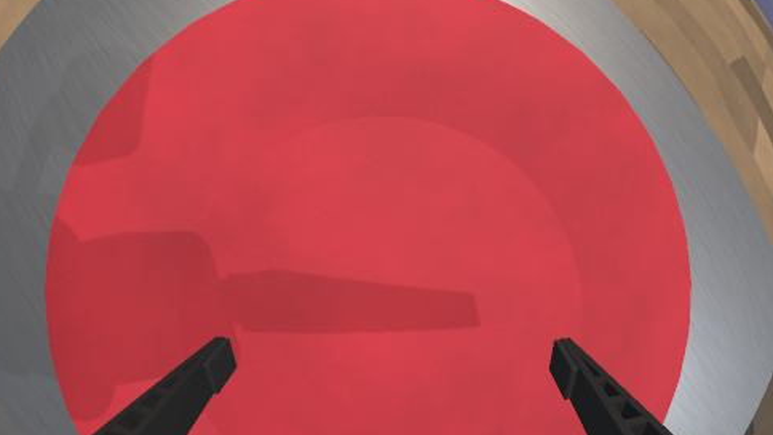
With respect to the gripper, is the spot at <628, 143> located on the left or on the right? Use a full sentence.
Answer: To grasp the spot at <628, 143>, the jaws have to slide right.
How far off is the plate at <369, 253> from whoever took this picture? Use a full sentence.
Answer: The scene depth at the plate is 12.1 cm.
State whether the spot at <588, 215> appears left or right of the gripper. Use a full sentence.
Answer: Compared with the jaws, the spot at <588, 215> is off to the right.
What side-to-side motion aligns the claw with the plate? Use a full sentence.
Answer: To be in line with the plate, the fingertips should slide 0.7 cm left.
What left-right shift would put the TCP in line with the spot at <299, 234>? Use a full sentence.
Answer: The arm's lateral step to align the jaws with the spot at <299, 234> is 3.0 cm left.
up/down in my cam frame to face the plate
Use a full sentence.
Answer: In the wrist camera frame, the gripper points at the plate by going up.
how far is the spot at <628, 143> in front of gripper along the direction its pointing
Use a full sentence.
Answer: Along the gripper's pointing direction, the spot at <628, 143> lies ahead of the fingertips by 4.9 cm.
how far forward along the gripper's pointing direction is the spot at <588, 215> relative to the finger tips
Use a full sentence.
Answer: Measured along the approach axis, the fingertips are short of the spot at <588, 215> by 4.4 cm.
